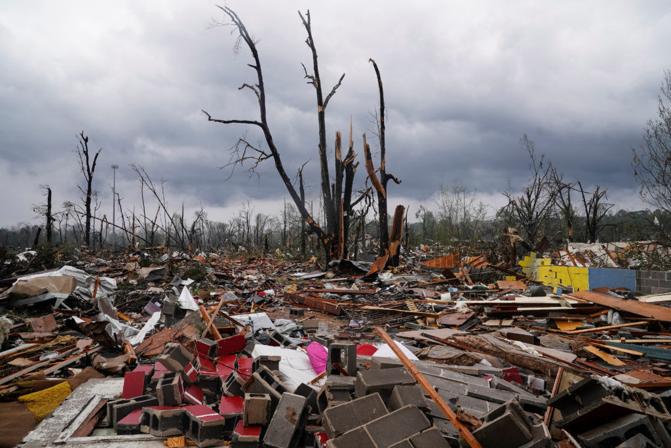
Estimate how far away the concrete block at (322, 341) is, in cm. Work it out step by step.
Edges: (313, 336), (330, 344)
Actual size ≈ 28.1 cm
Size in the image = √((330 − 313)² + (344 − 336)²) = 19 px
Focal length ≈ 380 px
Distance = focal length × actual size / size in the image = 380 × 28.1 / 19 = 562.0 cm
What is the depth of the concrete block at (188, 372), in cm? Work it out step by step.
Edges: (184, 367), (196, 381)
Actual size ≈ 17.8 cm
Size in the image = √((196 − 184)² + (381 − 367)²) = 18 px
Distance = focal length × actual size / size in the image = 380 × 17.8 / 18 = 375.8 cm
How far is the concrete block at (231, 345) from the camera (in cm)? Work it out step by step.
Edges: (216, 348), (246, 342)
Actual size ≈ 37.9 cm
Size in the image = √((246 − 216)² + (348 − 342)²) = 31 px
Distance = focal length × actual size / size in the image = 380 × 37.9 / 31 = 464.6 cm
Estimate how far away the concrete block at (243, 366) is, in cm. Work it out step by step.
Edges: (245, 357), (245, 378)
Actual size ≈ 25.0 cm
Size in the image = 378 − 357 = 21 px
Distance = focal length × actual size / size in the image = 380 × 25.0 / 21 = 452.4 cm
